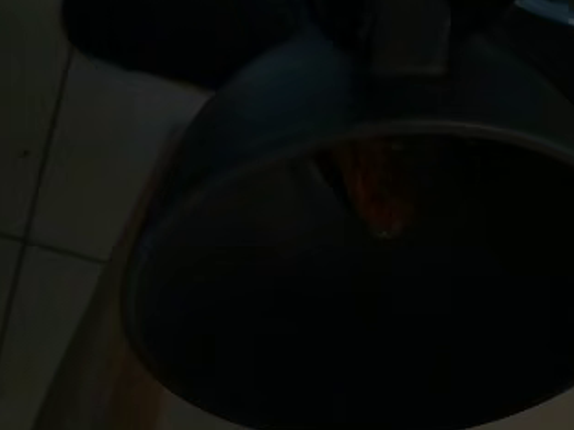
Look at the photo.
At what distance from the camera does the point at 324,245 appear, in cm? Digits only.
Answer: 17.5
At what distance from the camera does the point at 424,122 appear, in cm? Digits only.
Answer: 8.4
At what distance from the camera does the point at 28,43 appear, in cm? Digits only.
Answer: 68.6
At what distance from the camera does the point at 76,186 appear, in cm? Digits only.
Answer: 70.8
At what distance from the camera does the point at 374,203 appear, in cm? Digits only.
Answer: 13.8
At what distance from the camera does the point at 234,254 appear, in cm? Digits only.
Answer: 16.3
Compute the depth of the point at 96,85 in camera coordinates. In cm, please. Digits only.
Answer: 68.9
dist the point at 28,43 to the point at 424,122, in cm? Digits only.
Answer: 67.2
